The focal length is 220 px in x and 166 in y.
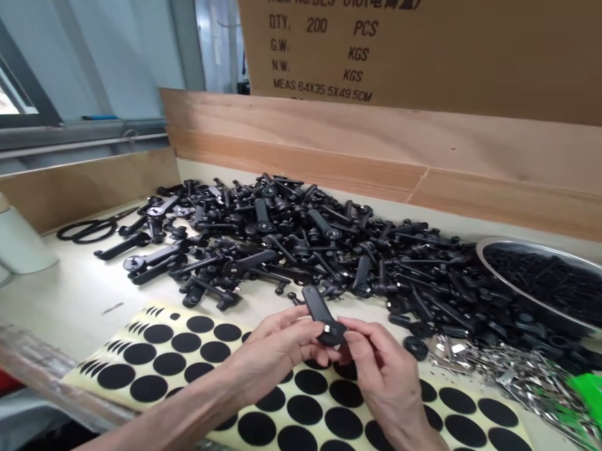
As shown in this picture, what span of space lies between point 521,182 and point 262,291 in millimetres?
563

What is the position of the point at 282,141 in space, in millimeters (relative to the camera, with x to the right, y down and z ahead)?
(-47, -274, 558)

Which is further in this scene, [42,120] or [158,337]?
[42,120]

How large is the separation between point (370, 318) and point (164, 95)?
0.830 m

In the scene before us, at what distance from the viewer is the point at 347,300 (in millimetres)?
400

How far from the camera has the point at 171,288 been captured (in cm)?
37.4

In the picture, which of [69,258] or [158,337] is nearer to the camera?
[158,337]

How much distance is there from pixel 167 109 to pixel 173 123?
0.046m

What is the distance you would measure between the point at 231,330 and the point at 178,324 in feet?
0.254

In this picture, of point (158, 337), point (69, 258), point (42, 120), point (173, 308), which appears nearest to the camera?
point (158, 337)

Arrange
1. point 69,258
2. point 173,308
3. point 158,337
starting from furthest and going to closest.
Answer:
1. point 69,258
2. point 173,308
3. point 158,337

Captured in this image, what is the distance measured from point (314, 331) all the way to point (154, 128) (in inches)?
32.26

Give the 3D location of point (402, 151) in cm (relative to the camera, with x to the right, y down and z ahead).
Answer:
(21.2, -20.7, 49.5)

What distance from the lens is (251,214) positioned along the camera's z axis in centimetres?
49.7

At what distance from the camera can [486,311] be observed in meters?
0.378

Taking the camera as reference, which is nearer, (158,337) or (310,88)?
(158,337)

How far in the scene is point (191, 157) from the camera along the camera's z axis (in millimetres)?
664

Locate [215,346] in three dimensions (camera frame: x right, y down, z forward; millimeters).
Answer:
(-115, 215, 288)

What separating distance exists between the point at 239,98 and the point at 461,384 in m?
0.781

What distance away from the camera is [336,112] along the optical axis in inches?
18.86

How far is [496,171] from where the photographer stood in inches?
18.22

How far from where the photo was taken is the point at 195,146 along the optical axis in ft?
2.074

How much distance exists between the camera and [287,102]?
19.37 inches
